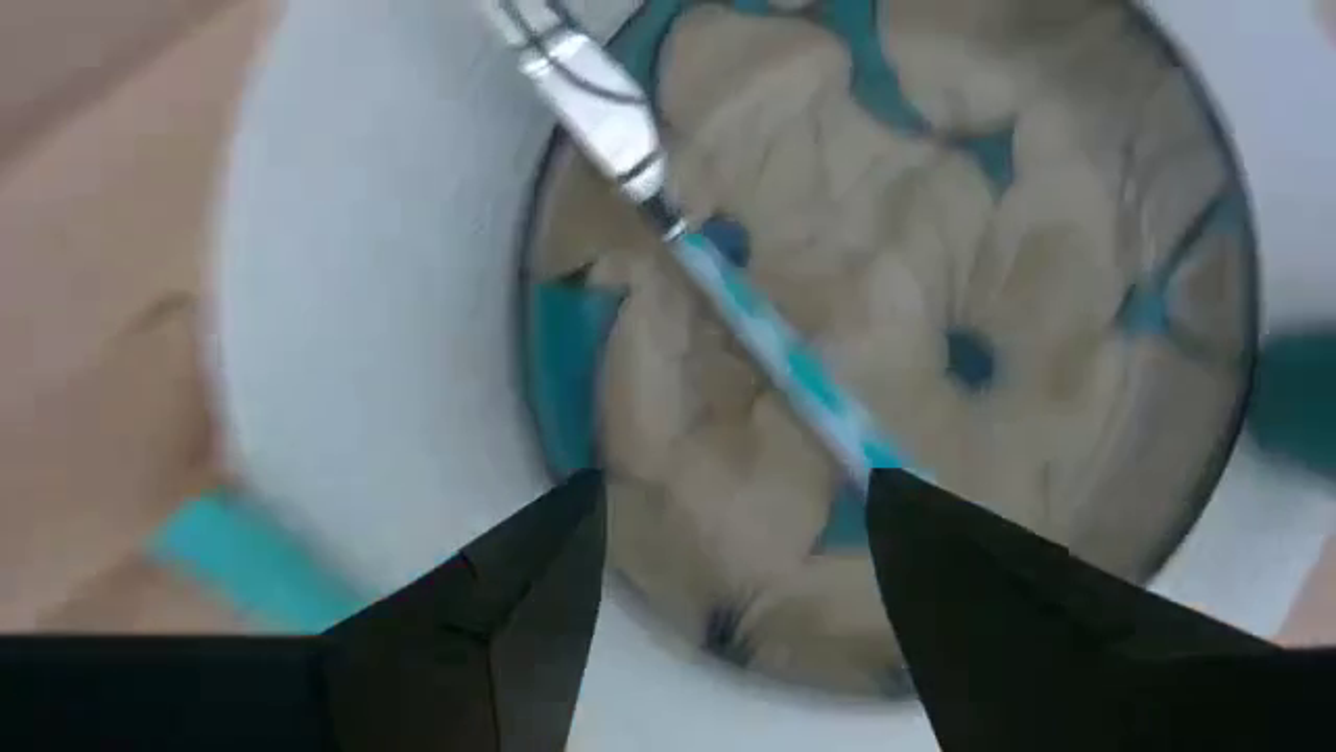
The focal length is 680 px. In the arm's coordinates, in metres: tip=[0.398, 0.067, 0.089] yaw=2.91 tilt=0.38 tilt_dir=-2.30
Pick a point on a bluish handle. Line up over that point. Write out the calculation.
Bluish handle: at (731, 314)
Where the gripper would land: (658, 442)
Gap right in the picture ≈ 0.020 m
Gap up in the picture ≈ 0.036 m
Picture right, in the arm's axes = (cos(yaw), sin(yaw)) = (cos(2.91), sin(2.91)) = (-0.973, 0.230)
Picture up, in the arm's axes = (-sin(yaw), cos(yaw)) = (-0.230, -0.973)
Move = gap right * picture right + gap up * picture up = 0.020 * (-0.973, 0.230) + 0.036 * (-0.230, -0.973) = (-0.028, -0.030) m
Goal = tip + move = (0.398, 0.067) + (-0.028, -0.030) = (0.370, 0.037) m
Length of the move = sqrt((-0.028)^2 + (-0.030)^2) = 0.041 m
Already lined up (within 0.02 m)? 0.041 >= 0.02, so no
